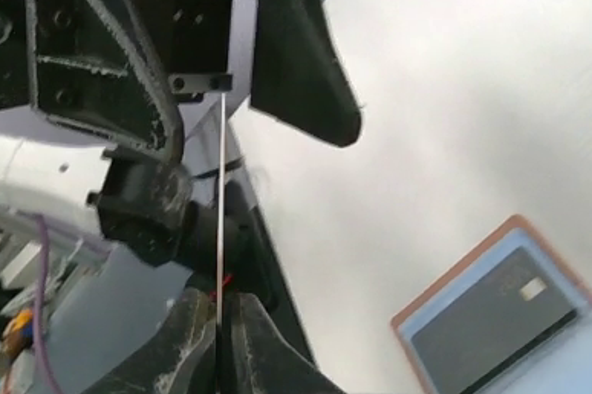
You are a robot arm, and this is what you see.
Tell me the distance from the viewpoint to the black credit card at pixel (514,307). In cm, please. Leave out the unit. 31.5
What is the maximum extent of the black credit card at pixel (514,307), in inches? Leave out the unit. 3.3
